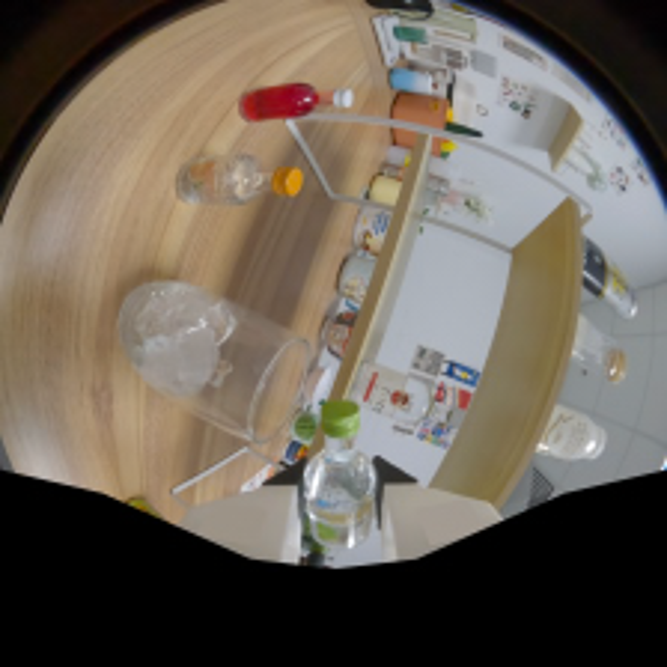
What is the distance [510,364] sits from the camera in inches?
9.65

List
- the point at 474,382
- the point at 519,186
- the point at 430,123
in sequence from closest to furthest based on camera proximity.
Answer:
the point at 430,123, the point at 519,186, the point at 474,382

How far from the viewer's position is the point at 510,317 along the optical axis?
0.28m

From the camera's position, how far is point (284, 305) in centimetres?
40.0

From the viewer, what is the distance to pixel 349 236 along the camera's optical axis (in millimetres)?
586

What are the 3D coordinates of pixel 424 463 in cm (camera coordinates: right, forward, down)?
(75.0, 188.0, 105.9)

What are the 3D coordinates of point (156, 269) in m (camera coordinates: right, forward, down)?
(-0.137, 0.162, -0.051)

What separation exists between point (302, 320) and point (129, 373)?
0.35 m

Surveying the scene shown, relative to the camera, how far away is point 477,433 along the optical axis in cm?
26.5

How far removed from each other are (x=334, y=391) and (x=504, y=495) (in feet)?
0.58

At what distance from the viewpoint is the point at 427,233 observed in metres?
1.90

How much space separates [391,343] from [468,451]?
171.2 centimetres

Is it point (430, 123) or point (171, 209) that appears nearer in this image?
point (171, 209)

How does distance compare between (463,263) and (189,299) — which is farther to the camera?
(463,263)

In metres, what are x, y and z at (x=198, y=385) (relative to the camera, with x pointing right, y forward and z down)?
(-0.065, 0.111, 0.024)

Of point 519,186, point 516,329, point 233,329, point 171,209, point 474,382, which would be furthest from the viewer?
point 474,382

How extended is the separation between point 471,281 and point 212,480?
81.29 inches

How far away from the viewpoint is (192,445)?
0.27 meters

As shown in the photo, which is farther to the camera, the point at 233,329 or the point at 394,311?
the point at 394,311

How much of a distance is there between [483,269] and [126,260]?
86.24 inches

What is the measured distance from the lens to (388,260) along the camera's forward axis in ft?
0.59

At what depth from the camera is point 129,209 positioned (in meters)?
0.12

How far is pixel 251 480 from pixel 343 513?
531 millimetres
